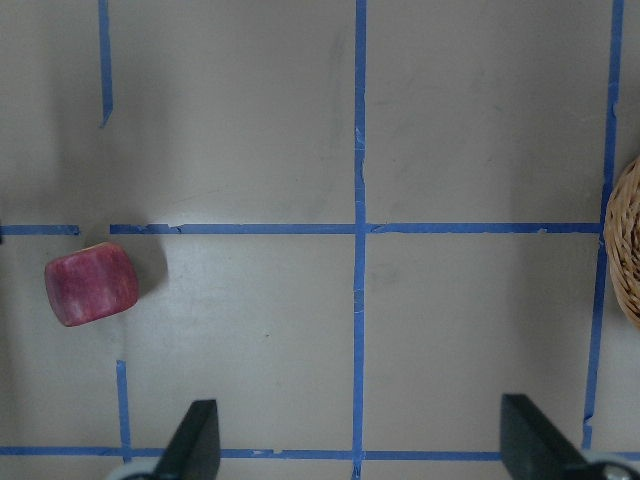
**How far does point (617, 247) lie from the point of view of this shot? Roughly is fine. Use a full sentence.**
The depth of point (617, 247) is 15 in.

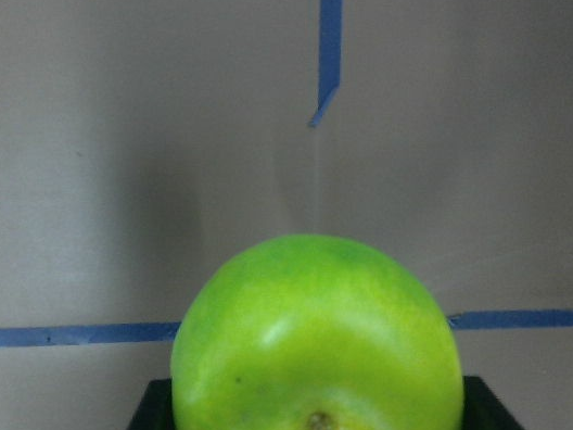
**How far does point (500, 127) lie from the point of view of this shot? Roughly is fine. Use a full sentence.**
The depth of point (500, 127) is 9 in.

